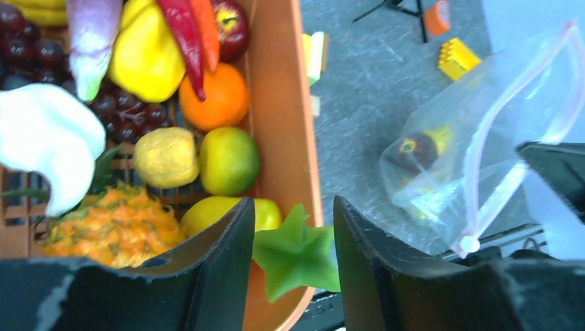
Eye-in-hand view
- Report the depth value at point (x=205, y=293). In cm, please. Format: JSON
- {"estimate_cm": 6.7}
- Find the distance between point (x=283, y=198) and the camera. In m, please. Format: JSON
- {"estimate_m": 0.280}
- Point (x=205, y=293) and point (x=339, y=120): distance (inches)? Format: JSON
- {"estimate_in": 17.0}
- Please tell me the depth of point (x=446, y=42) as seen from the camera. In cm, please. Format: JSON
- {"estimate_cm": 64.2}
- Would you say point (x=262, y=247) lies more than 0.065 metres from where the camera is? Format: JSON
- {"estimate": true}
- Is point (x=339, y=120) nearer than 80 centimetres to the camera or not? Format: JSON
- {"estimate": true}
